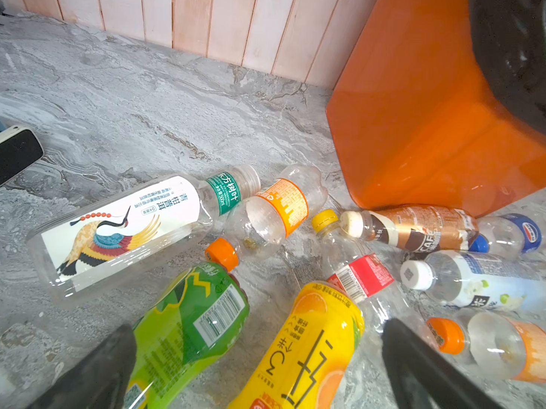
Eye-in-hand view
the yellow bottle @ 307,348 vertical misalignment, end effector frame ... Down by 9.6cm.
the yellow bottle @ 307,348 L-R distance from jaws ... Right by 3.8cm.
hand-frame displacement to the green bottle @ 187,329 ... Left by 4.7cm, down by 6.7cm, forward by 5.4cm.
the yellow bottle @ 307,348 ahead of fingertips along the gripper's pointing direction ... 5.9cm.
